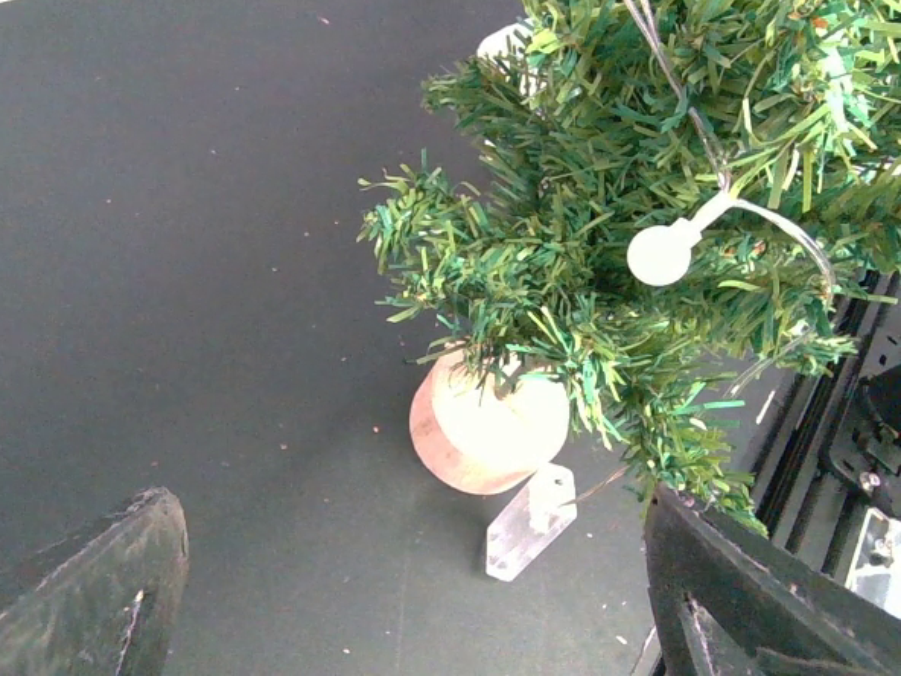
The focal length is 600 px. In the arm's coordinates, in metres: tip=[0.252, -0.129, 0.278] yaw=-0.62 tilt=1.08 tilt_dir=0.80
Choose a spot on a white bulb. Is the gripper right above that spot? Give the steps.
White bulb: at (659, 253)
Spot straight below the gripper: (288, 666)
Gap right in the image ≈ 0.065 m
Gap up in the image ≈ 0.074 m
Image right, in the arm's axes = (cos(yaw), sin(yaw)) = (cos(-0.62), sin(-0.62)) = (0.814, -0.581)
Image up, in the arm's axes = (-sin(yaw), cos(yaw)) = (0.581, 0.814)
Move = gap right × image right + gap up × image up = 0.065 × (0.814, -0.581) + 0.074 × (0.581, 0.814) = (0.096, 0.022) m
New position = tip + move = (0.252, -0.129) + (0.096, 0.022) = (0.348, -0.107) m
Length of the move = √(0.096² + 0.022²) = 0.098 m
Lined up (within 0.02 m)? 0.098 ≥ 0.02, so no
